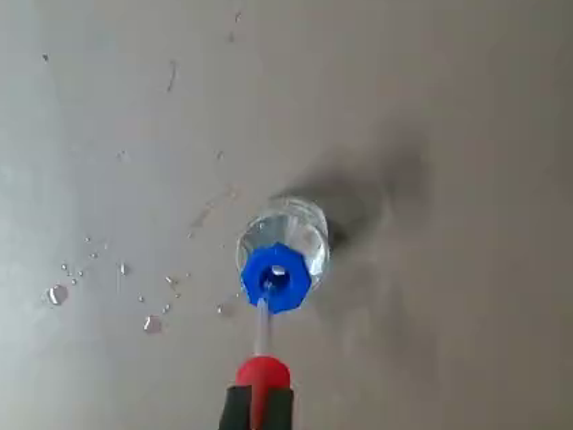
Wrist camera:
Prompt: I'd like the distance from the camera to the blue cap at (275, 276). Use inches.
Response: 10.9 in

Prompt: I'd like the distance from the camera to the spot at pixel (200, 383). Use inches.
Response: 15.8 in

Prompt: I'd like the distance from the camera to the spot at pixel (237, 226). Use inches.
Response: 14.7 in

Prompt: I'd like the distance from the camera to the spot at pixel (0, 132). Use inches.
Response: 14.5 in

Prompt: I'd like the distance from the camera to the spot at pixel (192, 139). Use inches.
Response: 14.3 in

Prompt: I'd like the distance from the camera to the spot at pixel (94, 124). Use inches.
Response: 14.3 in

